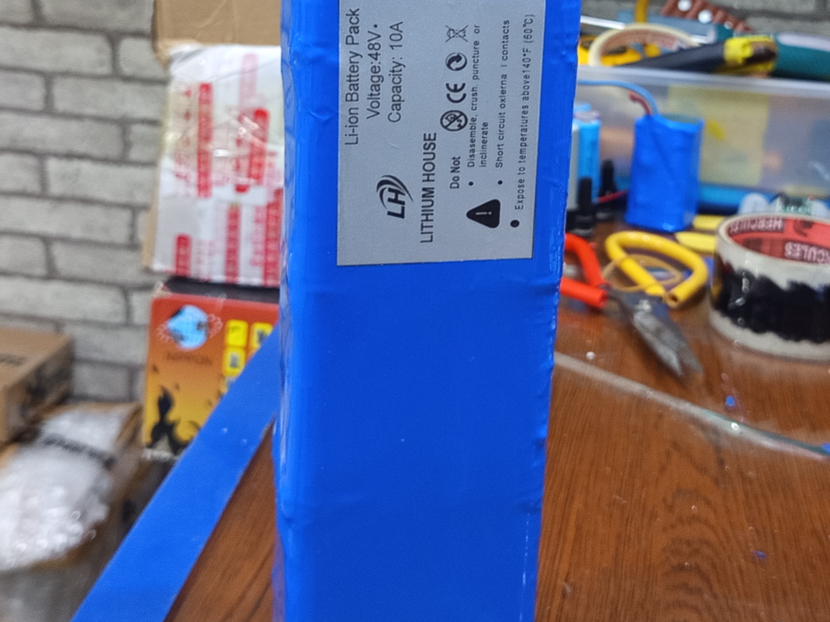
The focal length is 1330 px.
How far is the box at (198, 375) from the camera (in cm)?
110.6
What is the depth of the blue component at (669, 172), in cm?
82.1
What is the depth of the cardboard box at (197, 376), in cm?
110.6
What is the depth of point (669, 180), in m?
0.810
